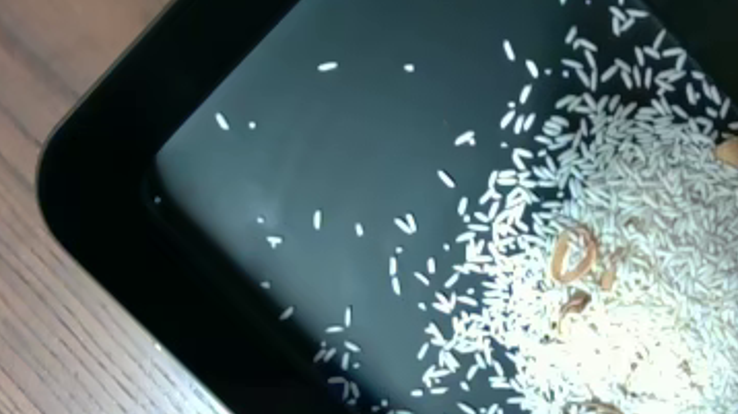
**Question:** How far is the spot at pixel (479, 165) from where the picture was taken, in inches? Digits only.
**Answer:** 8.7

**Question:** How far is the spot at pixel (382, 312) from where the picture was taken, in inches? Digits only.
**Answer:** 9.2

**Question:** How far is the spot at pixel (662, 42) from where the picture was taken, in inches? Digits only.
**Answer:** 8.1

